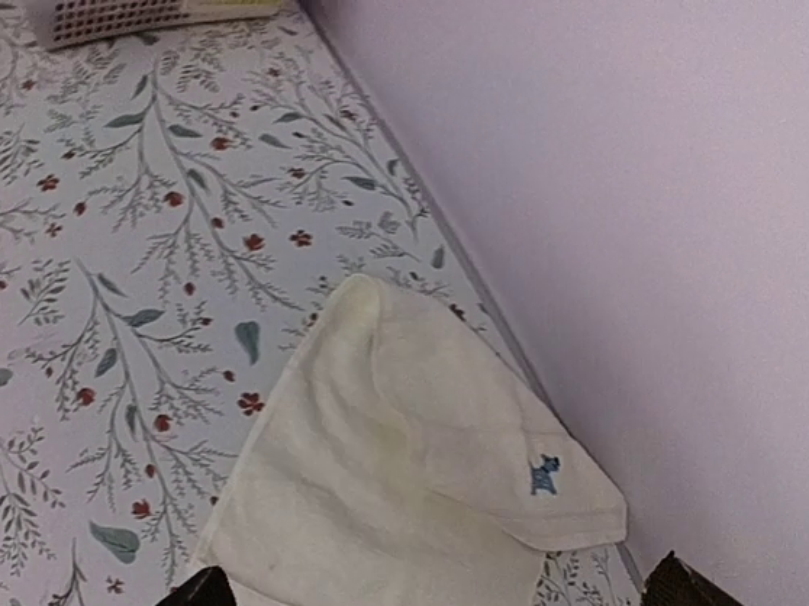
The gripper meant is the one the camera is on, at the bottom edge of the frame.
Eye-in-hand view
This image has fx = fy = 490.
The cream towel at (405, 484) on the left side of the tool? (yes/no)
yes
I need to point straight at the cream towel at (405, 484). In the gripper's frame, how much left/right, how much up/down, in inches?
left 0.8 inches, then down 5.8 inches
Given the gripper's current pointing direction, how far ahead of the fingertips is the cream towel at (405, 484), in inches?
approximately 8.0 inches
